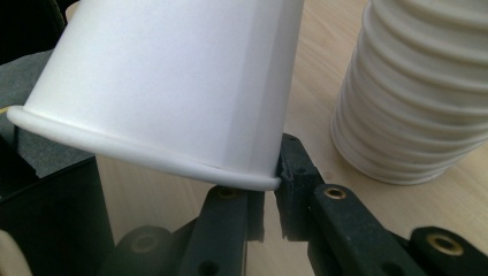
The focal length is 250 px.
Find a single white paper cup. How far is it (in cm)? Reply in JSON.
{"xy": [161, 86], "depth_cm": 6.5}
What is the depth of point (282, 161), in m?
0.087
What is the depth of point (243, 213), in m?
0.064
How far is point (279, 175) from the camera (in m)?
0.086
